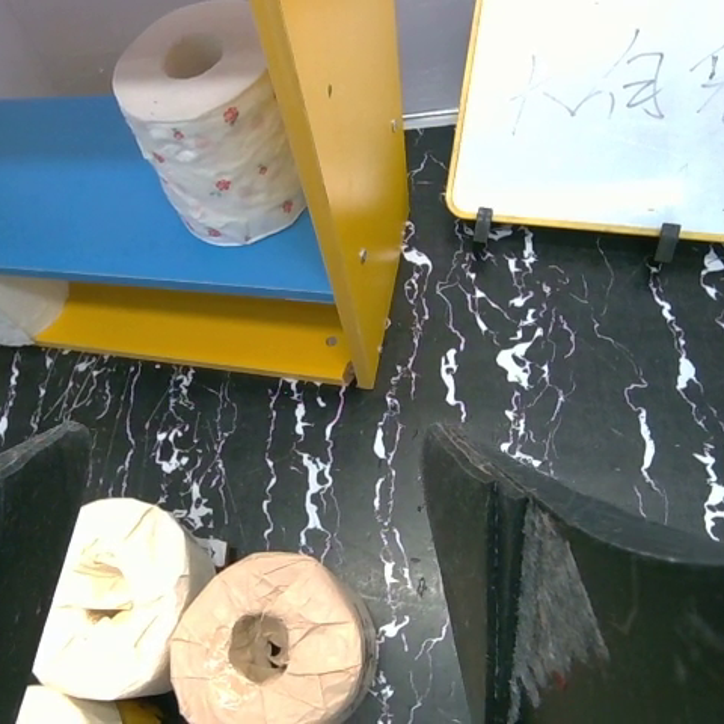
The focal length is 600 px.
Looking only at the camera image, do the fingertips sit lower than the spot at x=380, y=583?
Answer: no
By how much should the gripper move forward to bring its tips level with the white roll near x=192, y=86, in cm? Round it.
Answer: 25 centimeters
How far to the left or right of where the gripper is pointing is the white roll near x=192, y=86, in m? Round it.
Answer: 0.04 meters to the left
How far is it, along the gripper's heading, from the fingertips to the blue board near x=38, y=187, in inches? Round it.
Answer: 14 inches
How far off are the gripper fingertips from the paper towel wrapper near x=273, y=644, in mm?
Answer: 260 millimeters
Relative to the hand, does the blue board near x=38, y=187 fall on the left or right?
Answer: left
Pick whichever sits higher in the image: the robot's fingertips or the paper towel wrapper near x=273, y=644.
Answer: the robot's fingertips
